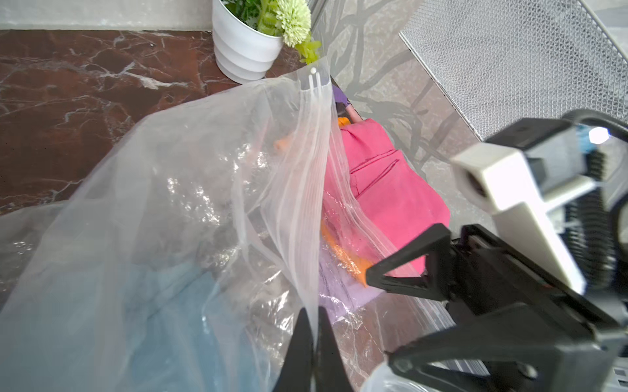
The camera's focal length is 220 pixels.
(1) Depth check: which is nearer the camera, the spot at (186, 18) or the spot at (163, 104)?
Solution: The spot at (163, 104).
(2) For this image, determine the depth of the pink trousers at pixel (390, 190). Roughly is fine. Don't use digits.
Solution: Thirty-eight centimetres.
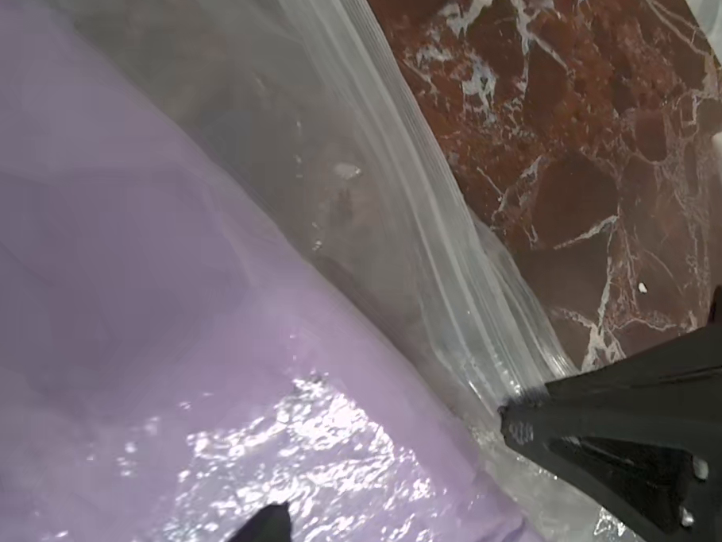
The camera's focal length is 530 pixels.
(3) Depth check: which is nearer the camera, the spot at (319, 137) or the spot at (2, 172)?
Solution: The spot at (2, 172).
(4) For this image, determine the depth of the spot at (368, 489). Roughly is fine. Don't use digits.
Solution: Nineteen centimetres.
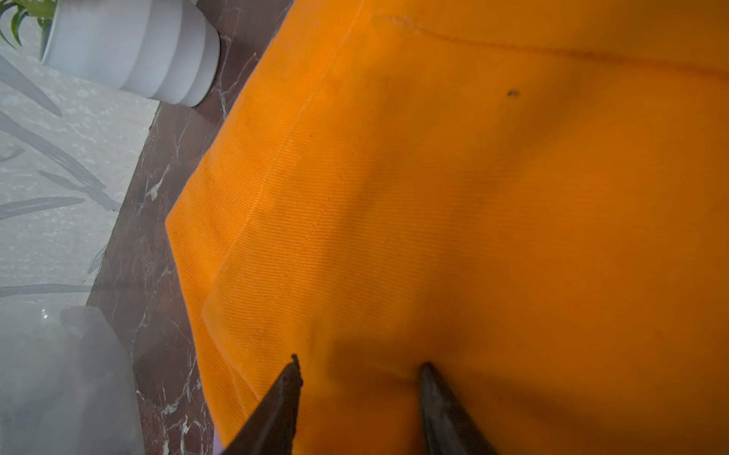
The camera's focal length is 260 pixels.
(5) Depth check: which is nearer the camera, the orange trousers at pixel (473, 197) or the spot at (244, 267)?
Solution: The orange trousers at pixel (473, 197).
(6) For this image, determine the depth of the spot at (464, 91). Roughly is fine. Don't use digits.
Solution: Nine centimetres.
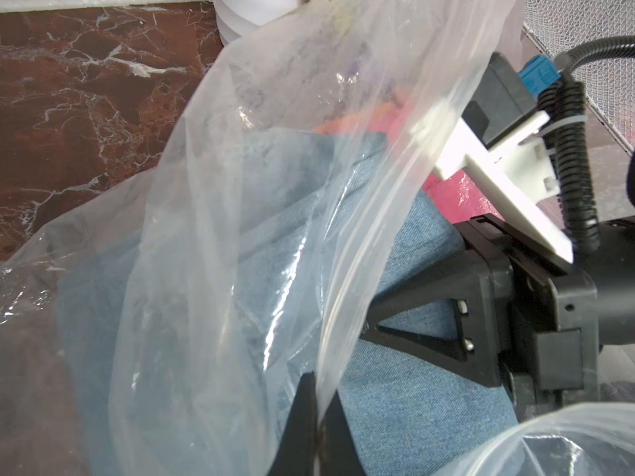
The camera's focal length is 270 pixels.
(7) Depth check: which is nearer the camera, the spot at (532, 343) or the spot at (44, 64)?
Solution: The spot at (532, 343).
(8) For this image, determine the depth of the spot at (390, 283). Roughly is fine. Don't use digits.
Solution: Fifteen centimetres.
